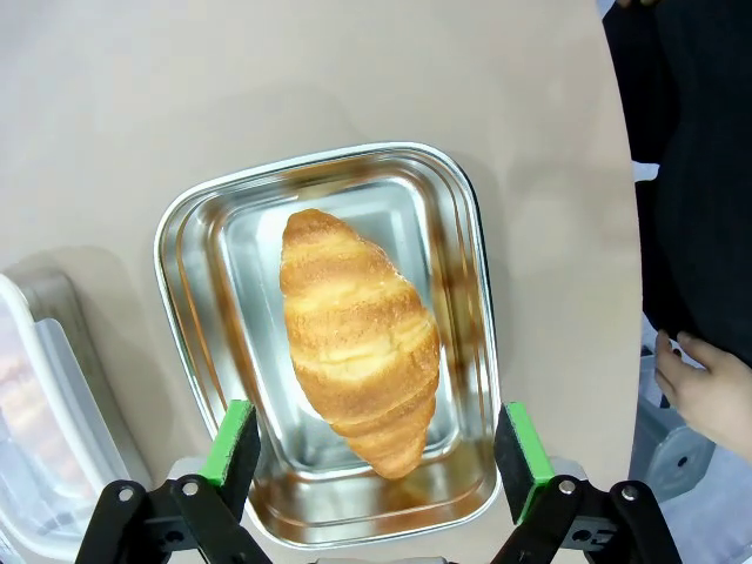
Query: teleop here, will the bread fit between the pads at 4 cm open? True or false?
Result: false
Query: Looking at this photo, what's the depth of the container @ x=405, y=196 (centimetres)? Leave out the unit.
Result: 20.1
